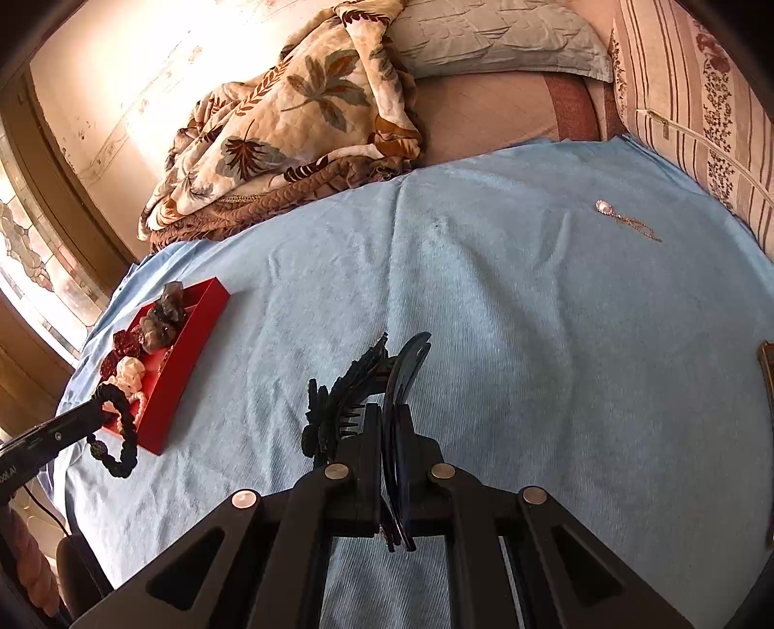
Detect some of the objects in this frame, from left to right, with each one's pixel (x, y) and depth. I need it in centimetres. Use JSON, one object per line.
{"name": "red box", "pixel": [204, 301], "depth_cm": 32.2}
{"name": "floral blanket", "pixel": [331, 116], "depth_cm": 37.8}
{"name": "brown pillow", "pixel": [460, 116], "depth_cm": 38.4}

